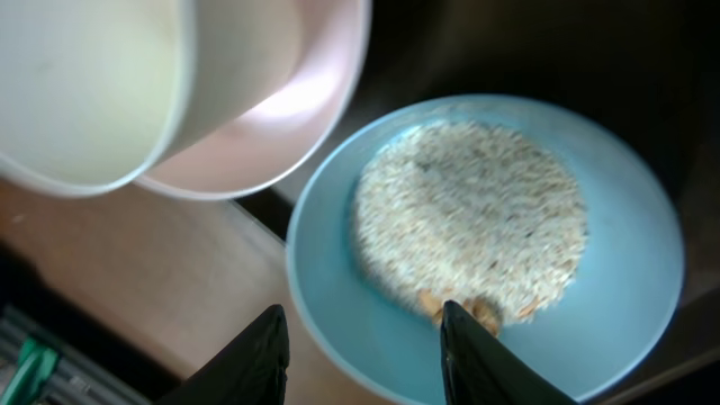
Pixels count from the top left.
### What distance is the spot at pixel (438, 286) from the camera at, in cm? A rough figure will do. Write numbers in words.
sixteen centimetres

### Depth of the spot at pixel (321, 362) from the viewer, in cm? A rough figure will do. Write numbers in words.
twenty-one centimetres

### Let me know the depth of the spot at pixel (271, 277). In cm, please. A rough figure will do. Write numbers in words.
twenty centimetres

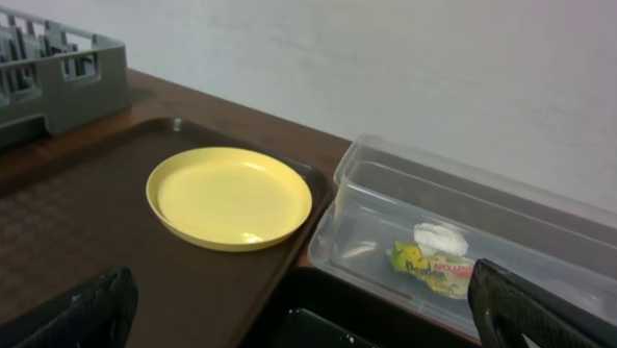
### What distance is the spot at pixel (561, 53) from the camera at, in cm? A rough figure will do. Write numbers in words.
forty-seven centimetres

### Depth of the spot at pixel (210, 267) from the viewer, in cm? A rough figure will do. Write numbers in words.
thirty-one centimetres

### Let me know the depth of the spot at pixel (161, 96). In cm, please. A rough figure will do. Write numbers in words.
sixty-two centimetres

